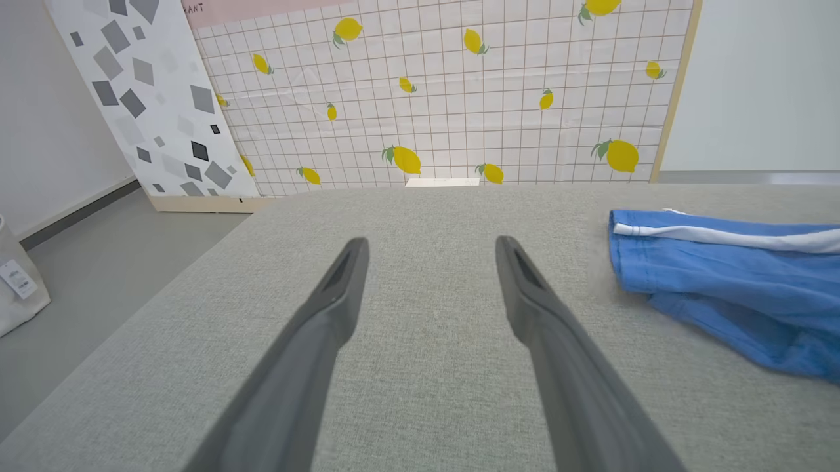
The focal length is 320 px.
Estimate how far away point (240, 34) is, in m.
0.874
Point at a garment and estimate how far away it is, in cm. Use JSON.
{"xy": [753, 292], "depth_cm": 18.3}
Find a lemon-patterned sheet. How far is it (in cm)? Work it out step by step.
Location: (380, 92)
Edges: (218, 101), (673, 84)
Size in the image = sqrt((673 - 218)**2 + (101 - 84)**2) = 455 px
Physical size ~ 127.2 cm
Depth = focal length * physical size / size in the image = 320 * 127.2 / 455 = 89.5 cm
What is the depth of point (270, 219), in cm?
43.9
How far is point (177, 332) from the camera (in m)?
0.270
